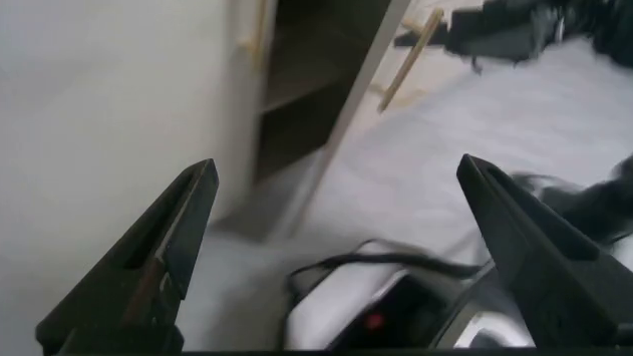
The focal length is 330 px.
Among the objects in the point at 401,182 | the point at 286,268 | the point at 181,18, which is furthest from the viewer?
the point at 401,182

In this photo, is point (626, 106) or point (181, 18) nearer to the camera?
point (181, 18)

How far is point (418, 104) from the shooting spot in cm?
130.0

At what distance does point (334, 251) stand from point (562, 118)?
1349 millimetres

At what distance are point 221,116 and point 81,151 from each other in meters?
0.178

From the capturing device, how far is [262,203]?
3.038 feet

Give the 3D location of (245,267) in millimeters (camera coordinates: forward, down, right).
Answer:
(826, 227, -181)

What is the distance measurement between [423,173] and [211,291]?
0.774 m

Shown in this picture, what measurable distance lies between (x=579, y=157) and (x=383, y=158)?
96.3 centimetres

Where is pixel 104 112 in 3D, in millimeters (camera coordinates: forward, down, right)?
(323, -65, -212)

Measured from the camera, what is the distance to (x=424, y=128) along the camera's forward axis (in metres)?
1.237

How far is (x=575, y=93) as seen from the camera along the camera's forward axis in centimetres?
166.5

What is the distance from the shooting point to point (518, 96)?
1.502 m

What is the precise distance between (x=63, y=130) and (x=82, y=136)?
2.1cm

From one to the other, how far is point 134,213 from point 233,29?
31.0cm

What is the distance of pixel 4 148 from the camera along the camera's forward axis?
27.8cm

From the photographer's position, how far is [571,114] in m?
1.557

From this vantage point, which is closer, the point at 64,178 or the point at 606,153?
the point at 64,178

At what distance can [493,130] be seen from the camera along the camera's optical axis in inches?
52.38

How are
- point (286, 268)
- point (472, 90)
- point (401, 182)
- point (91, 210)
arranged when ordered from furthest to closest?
point (472, 90) → point (401, 182) → point (286, 268) → point (91, 210)

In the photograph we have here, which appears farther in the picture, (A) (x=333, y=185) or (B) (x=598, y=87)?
(B) (x=598, y=87)

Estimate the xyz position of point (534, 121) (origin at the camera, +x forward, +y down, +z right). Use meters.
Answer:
(1.437, -0.250, 0.968)

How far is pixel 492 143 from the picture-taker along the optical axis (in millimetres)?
1284
